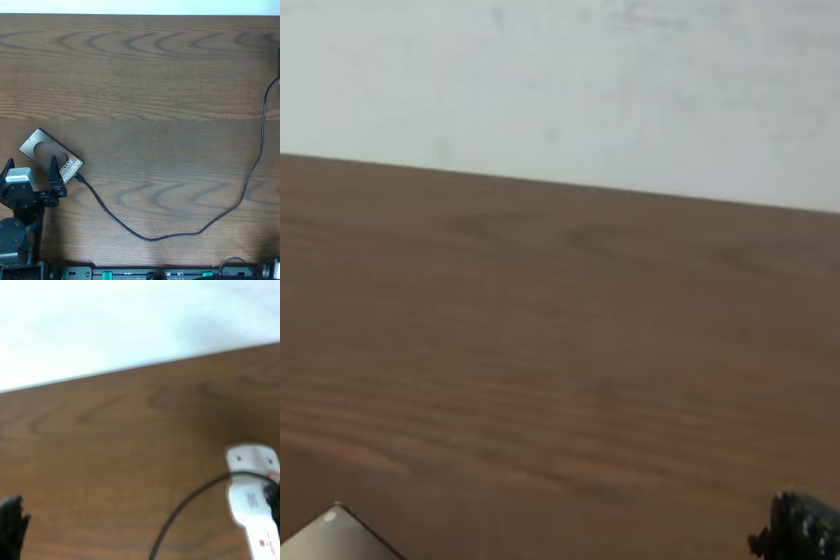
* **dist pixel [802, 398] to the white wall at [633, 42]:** 31 centimetres
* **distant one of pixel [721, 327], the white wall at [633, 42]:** the white wall at [633, 42]
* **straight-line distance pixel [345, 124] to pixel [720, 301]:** 34 centimetres
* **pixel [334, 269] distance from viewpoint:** 45 centimetres
